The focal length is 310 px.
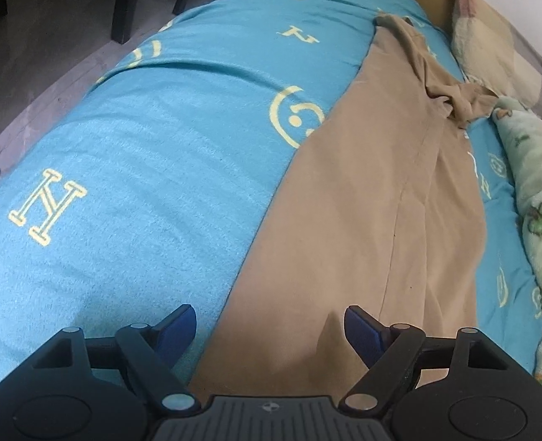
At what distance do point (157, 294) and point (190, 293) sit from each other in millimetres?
19

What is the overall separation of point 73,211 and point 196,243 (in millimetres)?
79

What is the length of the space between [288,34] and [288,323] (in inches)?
12.51

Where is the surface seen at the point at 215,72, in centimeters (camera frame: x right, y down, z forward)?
(-4.9, -13.2, 25.2)

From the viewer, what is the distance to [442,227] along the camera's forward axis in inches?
11.44

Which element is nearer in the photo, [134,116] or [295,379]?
[295,379]

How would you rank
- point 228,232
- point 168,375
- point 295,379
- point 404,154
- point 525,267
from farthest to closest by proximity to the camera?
1. point 525,267
2. point 404,154
3. point 228,232
4. point 295,379
5. point 168,375

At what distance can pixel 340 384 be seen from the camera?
17.1cm

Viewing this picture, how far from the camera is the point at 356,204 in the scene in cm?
24.1

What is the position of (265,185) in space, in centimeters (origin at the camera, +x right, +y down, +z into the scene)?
(-0.4, -2.5, 22.0)

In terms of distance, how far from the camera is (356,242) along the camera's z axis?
0.226 meters

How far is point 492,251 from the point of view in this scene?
0.378m

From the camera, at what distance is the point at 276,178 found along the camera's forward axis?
22.8 cm

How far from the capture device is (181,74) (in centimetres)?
23.8

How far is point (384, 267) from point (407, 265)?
1.20 inches

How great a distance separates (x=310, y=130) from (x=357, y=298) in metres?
0.148

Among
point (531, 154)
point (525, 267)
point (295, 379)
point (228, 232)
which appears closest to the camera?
point (295, 379)

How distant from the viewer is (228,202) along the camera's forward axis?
0.203 meters

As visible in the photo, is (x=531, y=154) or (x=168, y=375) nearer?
(x=168, y=375)

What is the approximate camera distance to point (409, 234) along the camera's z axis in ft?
0.854

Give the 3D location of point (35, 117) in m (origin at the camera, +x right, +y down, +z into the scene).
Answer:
(-0.522, -0.237, 0.517)

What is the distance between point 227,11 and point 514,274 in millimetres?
603

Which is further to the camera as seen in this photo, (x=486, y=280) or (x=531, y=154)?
(x=531, y=154)
